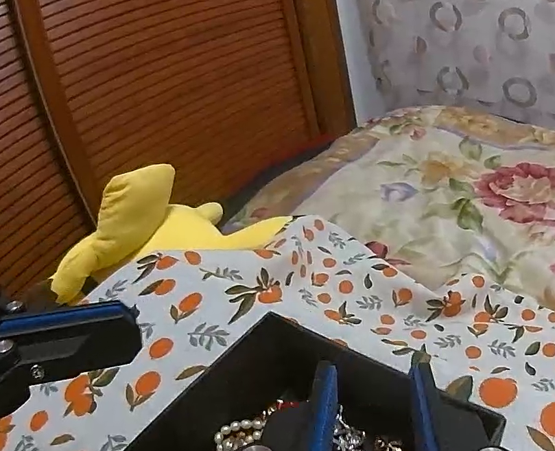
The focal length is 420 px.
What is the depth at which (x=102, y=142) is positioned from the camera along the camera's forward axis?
811 millimetres

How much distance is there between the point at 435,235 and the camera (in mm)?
769

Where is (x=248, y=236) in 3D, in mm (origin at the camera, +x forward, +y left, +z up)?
(645, 44, -16)

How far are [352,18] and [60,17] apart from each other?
1.664 meters

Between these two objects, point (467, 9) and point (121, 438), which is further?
point (467, 9)

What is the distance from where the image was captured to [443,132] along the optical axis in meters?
1.108

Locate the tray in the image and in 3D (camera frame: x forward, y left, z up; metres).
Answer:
[239,359], at (0.203, 0.020, -0.065)

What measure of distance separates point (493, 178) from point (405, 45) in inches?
49.33

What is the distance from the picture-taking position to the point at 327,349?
0.609ft

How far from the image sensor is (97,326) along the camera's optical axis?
131 mm

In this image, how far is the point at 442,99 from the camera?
1903mm

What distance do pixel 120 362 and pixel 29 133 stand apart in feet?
2.556

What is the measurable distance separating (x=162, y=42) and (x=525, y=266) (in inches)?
34.14

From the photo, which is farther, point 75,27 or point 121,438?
point 75,27

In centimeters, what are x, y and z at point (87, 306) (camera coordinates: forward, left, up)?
(14.1, 7.0, -2.7)

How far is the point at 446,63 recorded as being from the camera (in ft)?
5.875

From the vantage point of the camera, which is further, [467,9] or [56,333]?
[467,9]

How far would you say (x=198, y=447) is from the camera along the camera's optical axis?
0.628 feet
